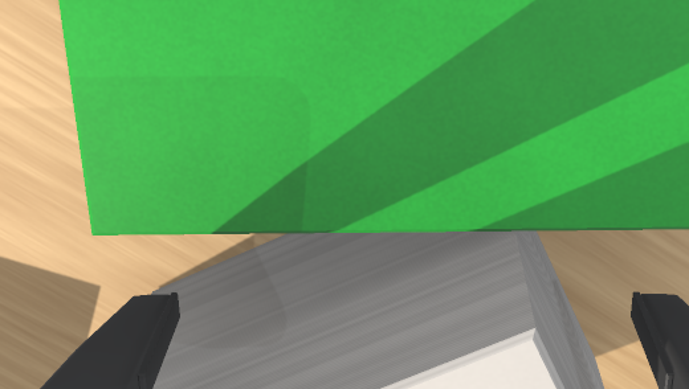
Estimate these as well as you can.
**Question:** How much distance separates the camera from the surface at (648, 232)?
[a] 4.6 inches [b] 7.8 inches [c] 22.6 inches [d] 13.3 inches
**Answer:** [b] 7.8 inches

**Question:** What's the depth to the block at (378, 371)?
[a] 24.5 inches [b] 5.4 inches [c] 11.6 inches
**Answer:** [b] 5.4 inches

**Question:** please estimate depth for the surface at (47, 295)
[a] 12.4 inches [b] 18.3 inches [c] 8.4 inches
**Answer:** [c] 8.4 inches

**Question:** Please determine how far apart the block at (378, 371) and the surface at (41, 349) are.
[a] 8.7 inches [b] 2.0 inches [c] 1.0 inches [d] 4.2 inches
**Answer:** [d] 4.2 inches

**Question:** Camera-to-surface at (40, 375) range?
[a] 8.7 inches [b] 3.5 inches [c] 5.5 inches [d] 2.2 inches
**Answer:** [a] 8.7 inches

